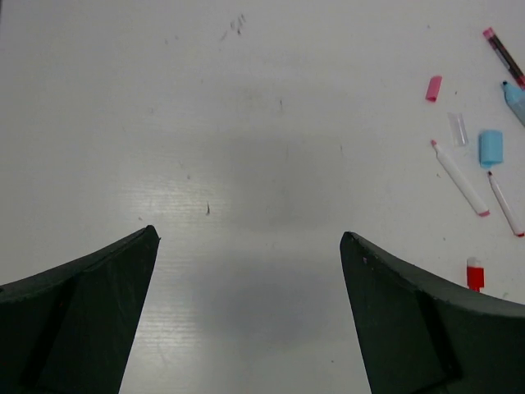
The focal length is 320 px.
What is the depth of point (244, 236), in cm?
34.5
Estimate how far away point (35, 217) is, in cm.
31.7
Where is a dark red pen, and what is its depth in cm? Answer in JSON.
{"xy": [498, 47], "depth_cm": 41.5}
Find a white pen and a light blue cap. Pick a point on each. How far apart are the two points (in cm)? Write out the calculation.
White pen: at (513, 221), depth ≈ 39.3 cm
Light blue cap: at (490, 139), depth ≈ 38.8 cm
Gap in the image plane ≈ 10.5 cm
Depth gap = 39.3 - 38.8 = 0.5 cm
Distance = √(gap in the image plane² + depth gap²) = √(10.5² + 0.5²) = 10.5 cm
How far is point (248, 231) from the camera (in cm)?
34.7
